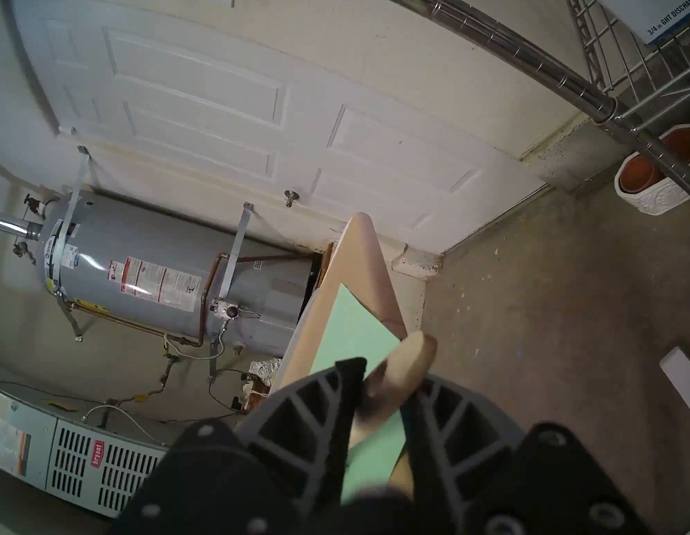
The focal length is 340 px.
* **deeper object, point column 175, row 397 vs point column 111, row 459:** point column 175, row 397
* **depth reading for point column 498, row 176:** 3.7 ft
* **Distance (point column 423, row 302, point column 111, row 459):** 5.5 ft
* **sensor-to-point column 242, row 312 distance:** 5.6 ft
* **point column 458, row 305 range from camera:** 5.0 ft
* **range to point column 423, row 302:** 6.2 ft
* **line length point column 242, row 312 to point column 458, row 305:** 3.5 ft
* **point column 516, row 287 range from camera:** 3.8 ft
